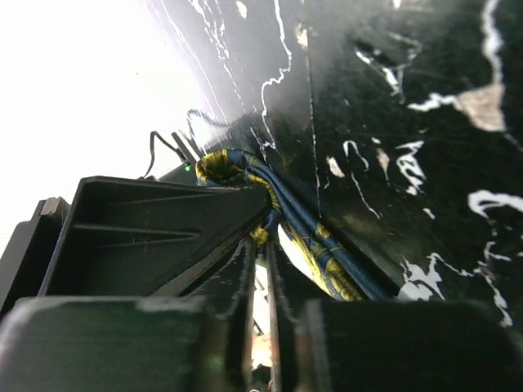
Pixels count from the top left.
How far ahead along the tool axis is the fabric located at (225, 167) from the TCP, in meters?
Approximately 0.044 m.
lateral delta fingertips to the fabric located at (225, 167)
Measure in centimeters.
I'd say 1.9 cm to the left.
